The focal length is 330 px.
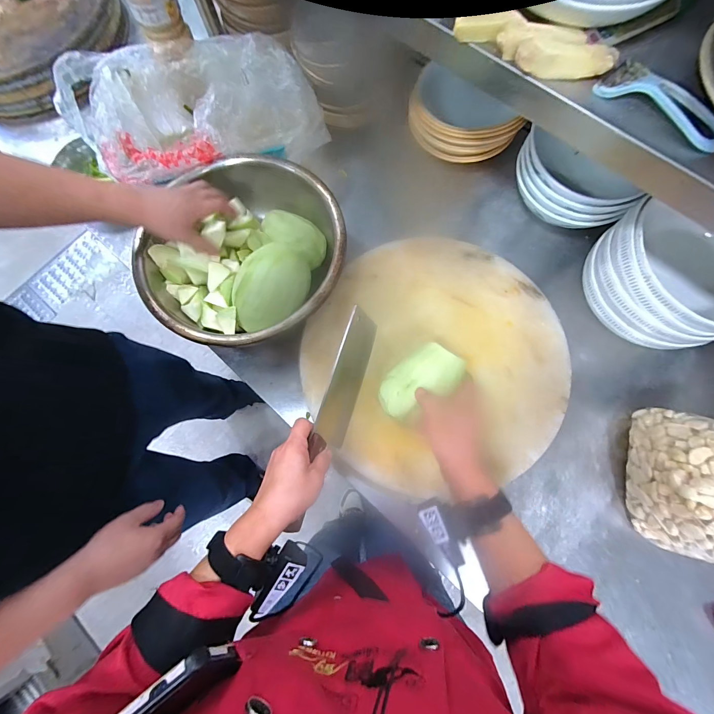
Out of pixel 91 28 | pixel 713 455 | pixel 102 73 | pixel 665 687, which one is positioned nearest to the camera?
pixel 713 455

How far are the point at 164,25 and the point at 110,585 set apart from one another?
0.937 meters

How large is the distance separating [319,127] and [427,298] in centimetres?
41.9

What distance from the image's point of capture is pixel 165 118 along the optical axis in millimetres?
708

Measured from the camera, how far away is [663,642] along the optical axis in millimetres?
508

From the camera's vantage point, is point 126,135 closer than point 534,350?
No

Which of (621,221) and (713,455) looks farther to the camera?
(621,221)

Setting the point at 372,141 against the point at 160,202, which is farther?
the point at 372,141

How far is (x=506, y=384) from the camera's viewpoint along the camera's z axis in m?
0.513

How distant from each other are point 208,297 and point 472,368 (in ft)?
1.531

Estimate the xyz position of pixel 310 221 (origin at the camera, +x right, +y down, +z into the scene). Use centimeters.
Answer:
(-8.7, -25.7, 62.2)

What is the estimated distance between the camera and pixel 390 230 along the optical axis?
2.300 ft

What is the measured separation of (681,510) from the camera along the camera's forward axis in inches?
17.74

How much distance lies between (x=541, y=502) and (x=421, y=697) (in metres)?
0.428

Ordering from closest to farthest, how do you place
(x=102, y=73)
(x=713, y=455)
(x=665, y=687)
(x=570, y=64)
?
(x=570, y=64)
(x=713, y=455)
(x=665, y=687)
(x=102, y=73)

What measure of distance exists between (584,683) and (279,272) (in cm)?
55.9

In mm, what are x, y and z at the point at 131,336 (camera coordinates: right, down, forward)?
(-1043, -100, 1546)

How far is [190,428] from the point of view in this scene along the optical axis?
0.681 m

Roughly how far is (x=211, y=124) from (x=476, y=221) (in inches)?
20.80

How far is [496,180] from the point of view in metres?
0.703

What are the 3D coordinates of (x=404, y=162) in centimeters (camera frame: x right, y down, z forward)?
(10.9, -44.3, 74.5)

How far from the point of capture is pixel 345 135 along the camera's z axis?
72.9cm

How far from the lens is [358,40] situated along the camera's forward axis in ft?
2.040
